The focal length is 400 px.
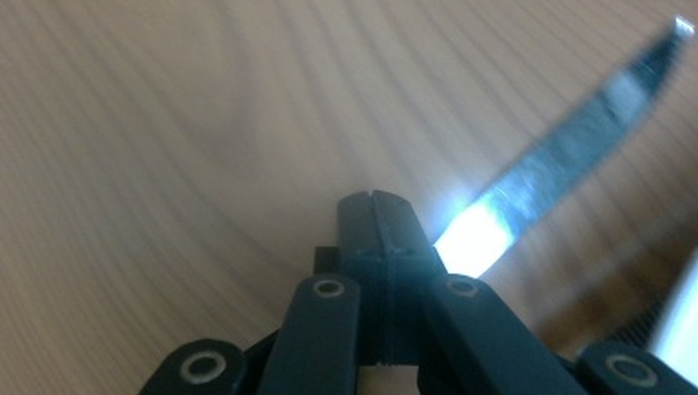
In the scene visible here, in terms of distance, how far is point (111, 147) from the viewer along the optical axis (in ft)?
0.390

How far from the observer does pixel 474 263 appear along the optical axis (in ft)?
0.361

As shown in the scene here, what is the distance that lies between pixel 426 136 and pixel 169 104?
7.8 cm

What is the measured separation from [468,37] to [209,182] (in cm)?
8.7

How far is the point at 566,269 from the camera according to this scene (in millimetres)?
109

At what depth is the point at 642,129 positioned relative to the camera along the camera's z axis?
0.366ft

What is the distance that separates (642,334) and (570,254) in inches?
1.08

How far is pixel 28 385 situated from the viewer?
113 mm

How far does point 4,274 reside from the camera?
0.117 metres

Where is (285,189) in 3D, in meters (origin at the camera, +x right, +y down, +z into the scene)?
(-0.019, -0.002, 0.115)

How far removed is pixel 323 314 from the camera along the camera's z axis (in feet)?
0.203

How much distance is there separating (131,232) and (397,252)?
0.085 meters

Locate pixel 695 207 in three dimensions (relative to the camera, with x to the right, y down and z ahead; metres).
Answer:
(0.093, 0.003, 0.109)

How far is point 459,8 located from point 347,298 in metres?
0.095

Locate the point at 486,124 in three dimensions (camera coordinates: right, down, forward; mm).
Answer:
(39, -21, 114)

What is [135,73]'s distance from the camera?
0.121 metres

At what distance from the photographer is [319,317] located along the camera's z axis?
0.061 metres
